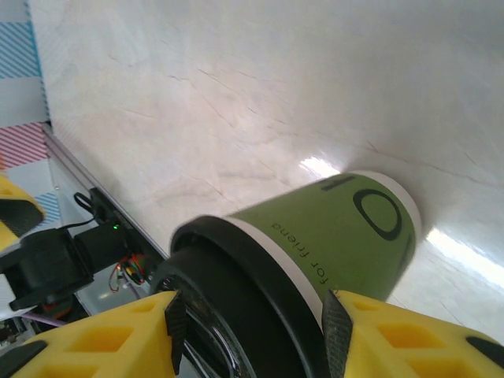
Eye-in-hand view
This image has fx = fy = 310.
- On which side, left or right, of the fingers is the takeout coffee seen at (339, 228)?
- Should be right.
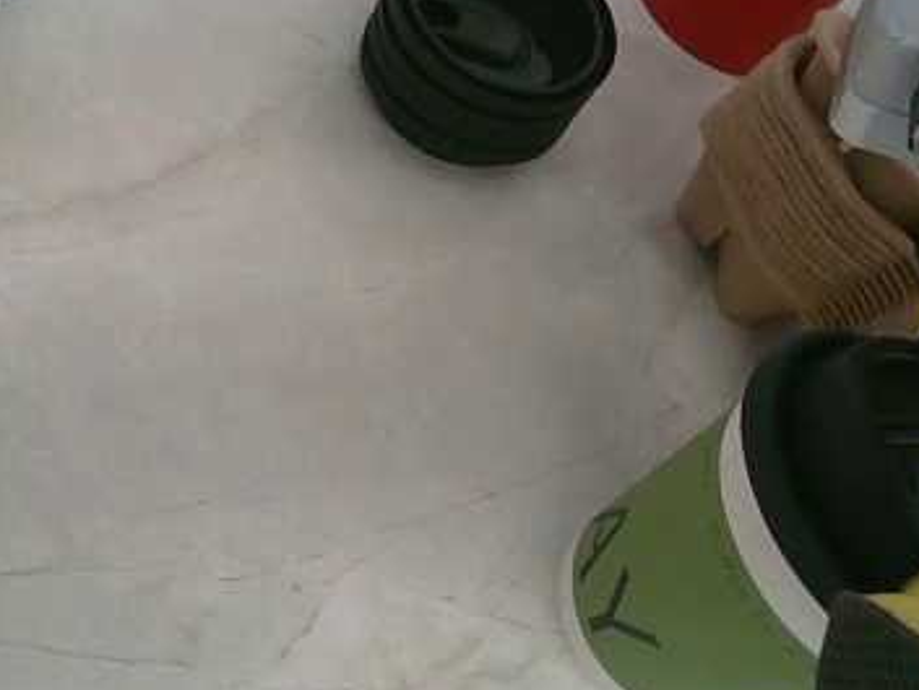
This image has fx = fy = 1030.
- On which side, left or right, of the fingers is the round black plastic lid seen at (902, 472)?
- Should be right.
